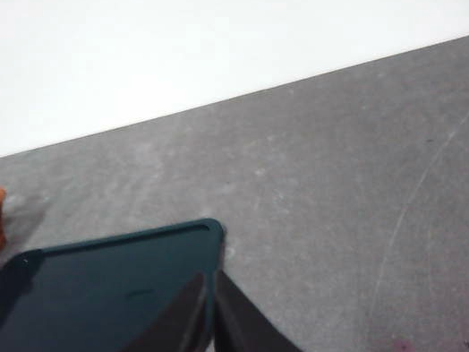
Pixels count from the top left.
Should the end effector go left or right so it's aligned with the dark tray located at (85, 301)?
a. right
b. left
b
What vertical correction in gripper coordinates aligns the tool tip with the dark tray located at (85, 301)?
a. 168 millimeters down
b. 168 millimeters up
a
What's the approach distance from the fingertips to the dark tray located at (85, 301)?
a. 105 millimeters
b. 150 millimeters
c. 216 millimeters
c
